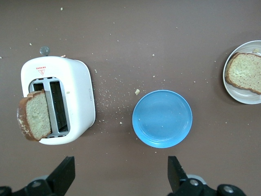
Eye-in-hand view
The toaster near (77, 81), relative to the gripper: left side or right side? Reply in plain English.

Measured against the claw, the toaster near (77, 81) lies left.

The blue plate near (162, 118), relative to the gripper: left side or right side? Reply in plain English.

Measured against the claw, the blue plate near (162, 118) lies right.

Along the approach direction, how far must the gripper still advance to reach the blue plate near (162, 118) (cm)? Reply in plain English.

Along the tool axis, the blue plate near (162, 118) sits beyond the tool tip by 37.7 centimeters.

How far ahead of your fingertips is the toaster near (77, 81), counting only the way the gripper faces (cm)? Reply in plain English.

The axial distance from the jaws to the toaster near (77, 81) is 24.8 centimeters.

